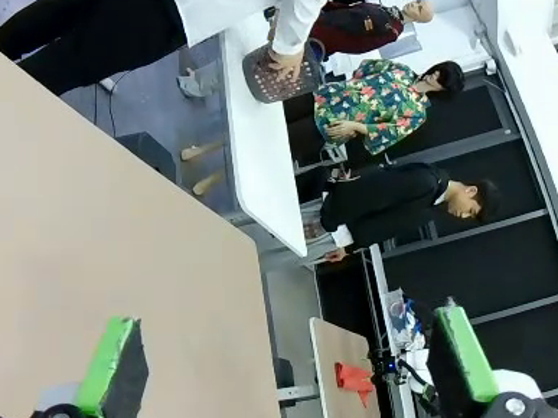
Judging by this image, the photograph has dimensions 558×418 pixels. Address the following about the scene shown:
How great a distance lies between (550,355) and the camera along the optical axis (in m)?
4.031

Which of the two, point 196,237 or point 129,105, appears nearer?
point 196,237

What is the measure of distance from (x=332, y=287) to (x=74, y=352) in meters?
3.836

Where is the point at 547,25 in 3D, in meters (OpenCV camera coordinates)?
(2.327, -1.570, 3.922)

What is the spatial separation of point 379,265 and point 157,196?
3546mm

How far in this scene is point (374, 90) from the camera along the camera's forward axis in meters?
2.640

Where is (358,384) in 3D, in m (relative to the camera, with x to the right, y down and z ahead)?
(0.392, 0.880, 2.504)

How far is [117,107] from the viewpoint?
2.479 meters

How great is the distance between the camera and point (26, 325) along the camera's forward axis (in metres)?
0.554

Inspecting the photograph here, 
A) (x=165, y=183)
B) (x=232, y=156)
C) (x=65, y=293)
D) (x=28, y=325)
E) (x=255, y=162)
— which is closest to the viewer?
(x=28, y=325)

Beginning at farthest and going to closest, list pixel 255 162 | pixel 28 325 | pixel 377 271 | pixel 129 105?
pixel 377 271 → pixel 129 105 → pixel 255 162 → pixel 28 325

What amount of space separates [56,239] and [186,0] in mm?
777

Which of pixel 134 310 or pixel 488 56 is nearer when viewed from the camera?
pixel 134 310

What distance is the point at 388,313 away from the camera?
12.615ft

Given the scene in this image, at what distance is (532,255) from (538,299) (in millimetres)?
388

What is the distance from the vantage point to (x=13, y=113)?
61.3 cm

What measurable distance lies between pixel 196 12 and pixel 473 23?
12.436ft

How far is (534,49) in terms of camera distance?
4.406m

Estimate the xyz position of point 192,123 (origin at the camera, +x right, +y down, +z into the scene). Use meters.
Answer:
(-0.557, -0.548, 3.297)

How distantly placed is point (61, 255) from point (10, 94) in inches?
8.76

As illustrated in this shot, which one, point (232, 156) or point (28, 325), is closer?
point (28, 325)

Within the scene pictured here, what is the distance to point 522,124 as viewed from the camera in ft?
14.366

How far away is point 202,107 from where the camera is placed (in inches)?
140.15
